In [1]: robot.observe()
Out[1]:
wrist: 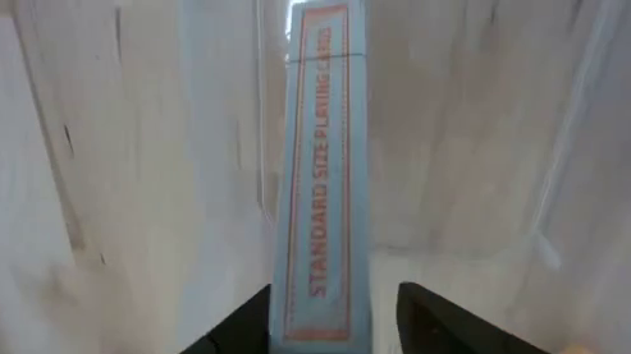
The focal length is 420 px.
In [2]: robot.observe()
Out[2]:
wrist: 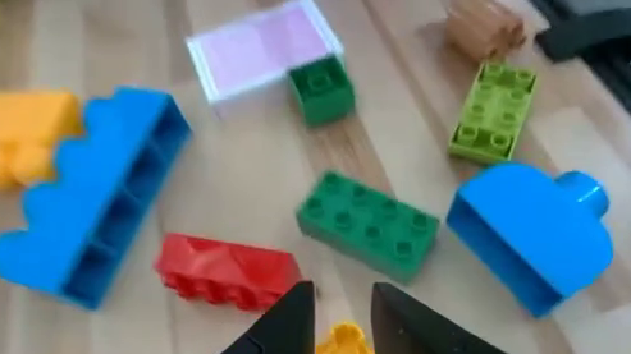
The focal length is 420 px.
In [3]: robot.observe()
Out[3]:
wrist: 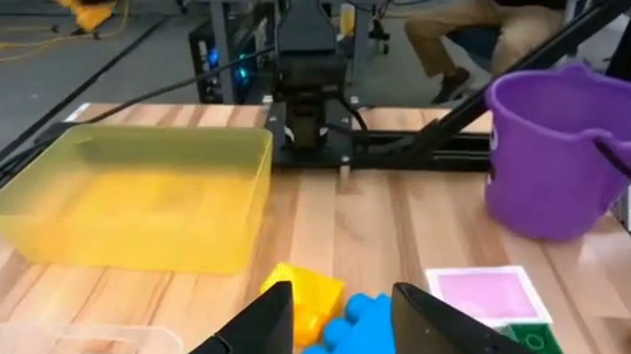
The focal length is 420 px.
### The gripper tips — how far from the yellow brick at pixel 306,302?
Distance is 23.8 centimeters.

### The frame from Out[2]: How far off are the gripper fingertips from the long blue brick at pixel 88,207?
16.3 centimeters in a straight line.

